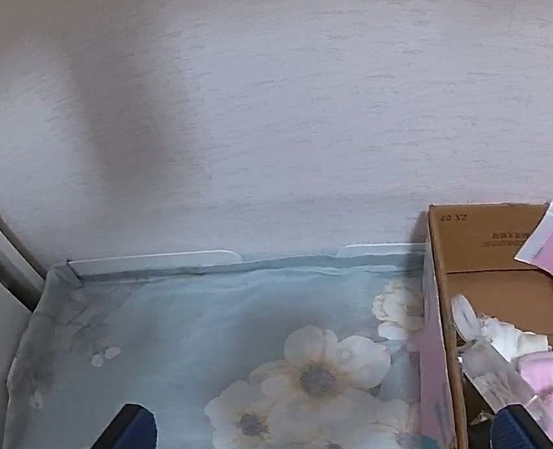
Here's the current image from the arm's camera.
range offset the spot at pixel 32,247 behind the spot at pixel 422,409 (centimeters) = 18.2
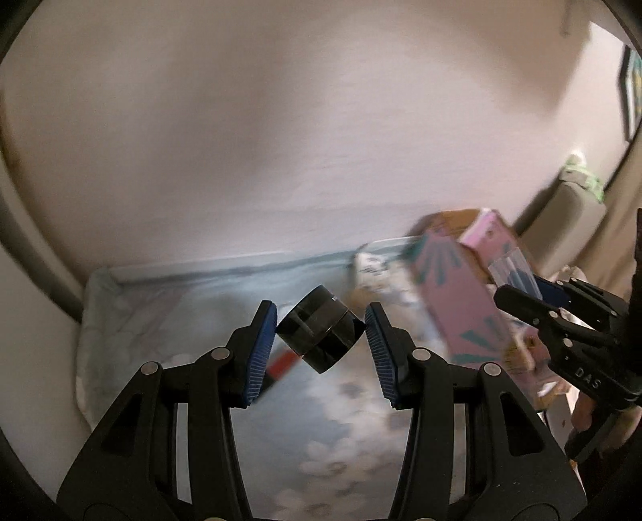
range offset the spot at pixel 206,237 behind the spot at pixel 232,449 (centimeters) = 21.2
